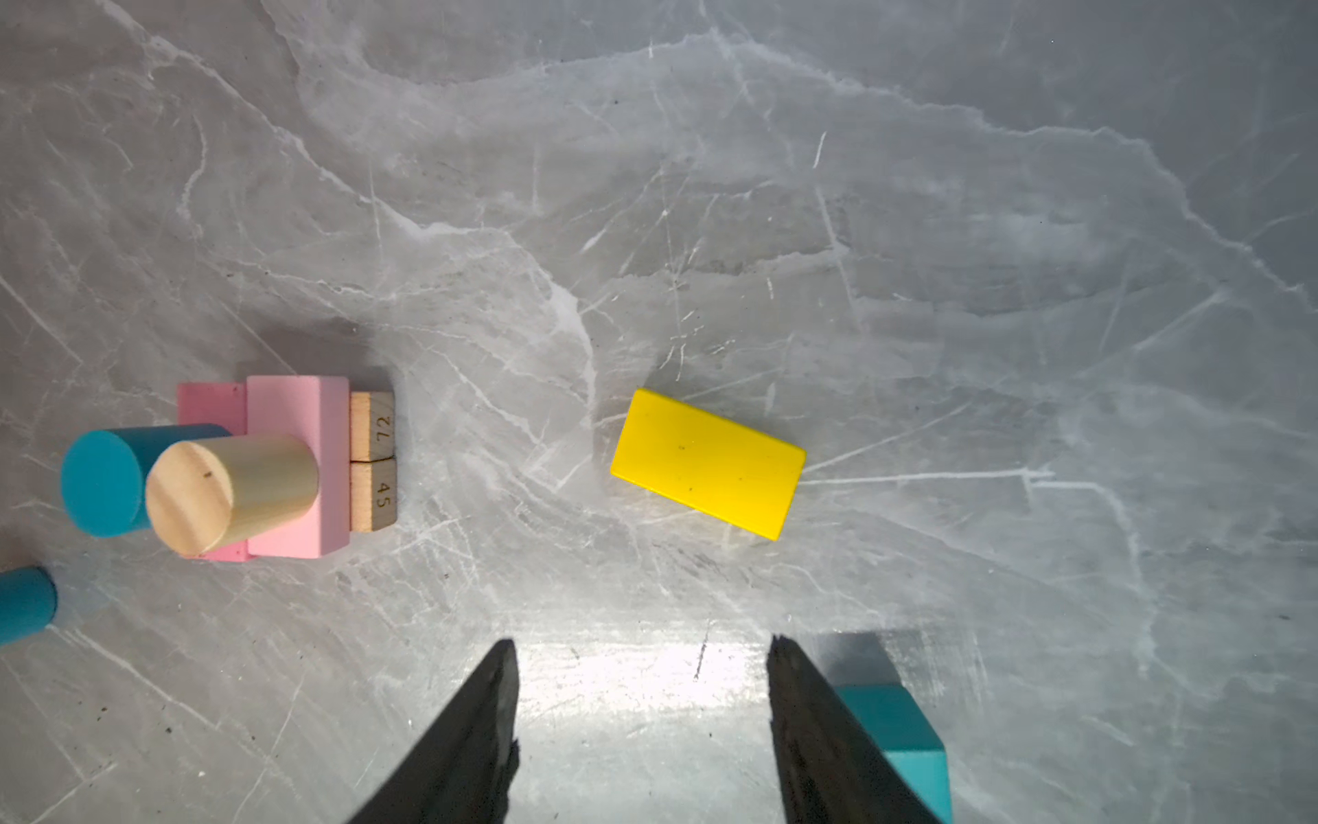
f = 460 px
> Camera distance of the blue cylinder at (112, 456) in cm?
13.4 centimeters
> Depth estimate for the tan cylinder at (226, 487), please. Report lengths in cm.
13.0 centimeters
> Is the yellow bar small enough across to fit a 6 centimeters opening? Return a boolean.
True
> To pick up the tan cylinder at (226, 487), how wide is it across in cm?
2.9 centimeters
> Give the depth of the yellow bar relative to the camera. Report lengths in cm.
15.6 centimeters
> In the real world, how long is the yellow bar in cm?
6.0 centimeters
